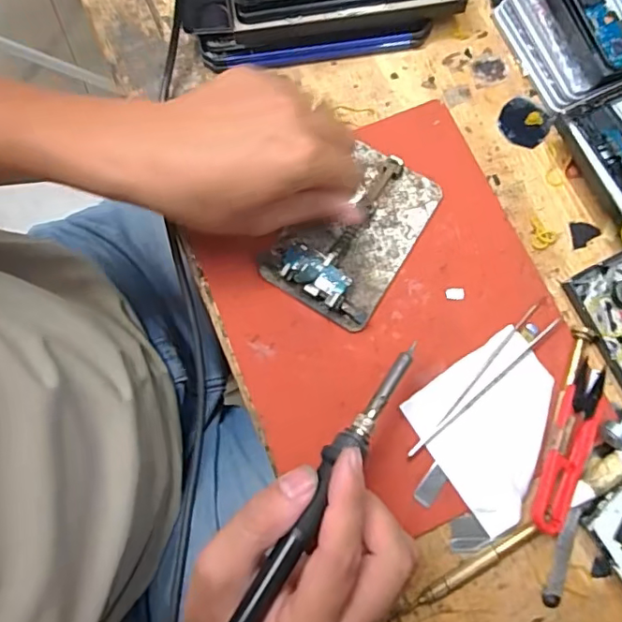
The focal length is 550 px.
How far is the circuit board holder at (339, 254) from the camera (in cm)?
36.6
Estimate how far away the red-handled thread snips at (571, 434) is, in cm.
32.7
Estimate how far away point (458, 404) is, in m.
0.340
